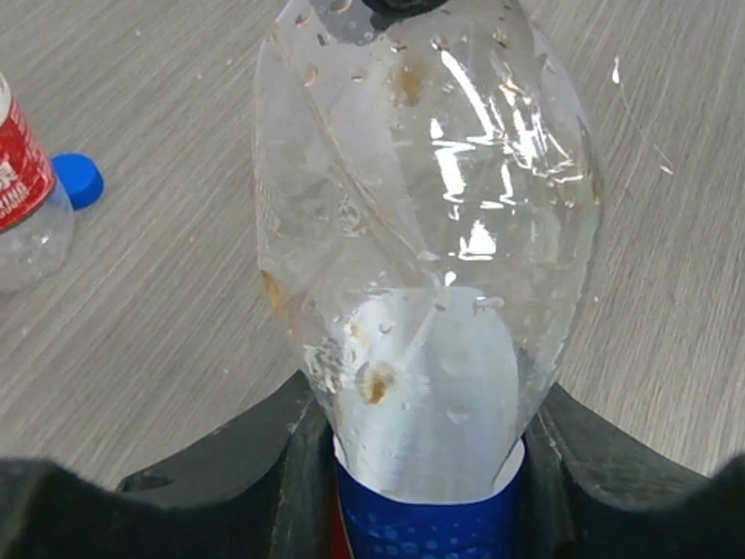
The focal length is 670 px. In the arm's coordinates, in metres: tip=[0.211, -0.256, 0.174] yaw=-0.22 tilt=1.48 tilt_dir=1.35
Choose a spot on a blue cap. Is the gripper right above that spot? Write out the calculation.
Blue cap: pixel (77, 173)
Where the gripper would land: (419, 357)
Offset right in the picture ~ -0.172 m
Offset up in the picture ~ 0.170 m
Picture right, in the arm's axes = (cos(yaw), sin(yaw)) = (cos(-0.22), sin(-0.22)) = (0.976, -0.218)
Picture up, in the arm's axes = (-sin(yaw), cos(yaw)) = (0.218, 0.976)
Move = offset right * picture right + offset up * picture up = -0.172 * (0.976, -0.218) + 0.170 * (0.218, 0.976) = (-0.131, 0.203) m
Target = tip + move = (0.211, -0.256) + (-0.131, 0.203) = (0.080, -0.053) m
Length of the move = sqrt((-0.131)**2 + 0.203**2) = 0.242 m
Lined up (within 0.02 m)? 0.242 >= 0.02, so no
